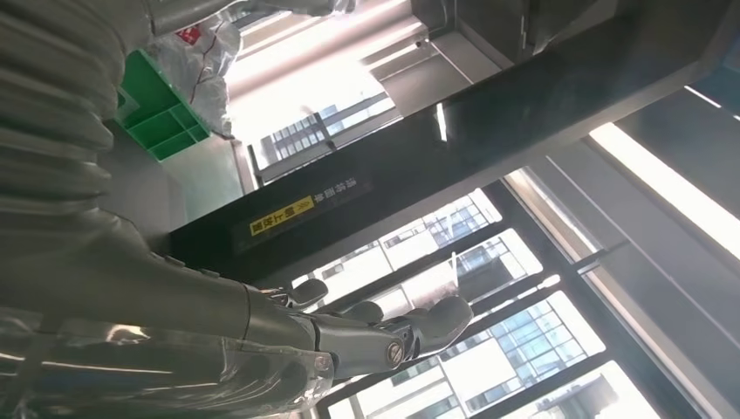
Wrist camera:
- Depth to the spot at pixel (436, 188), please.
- Close to 45.0 cm.
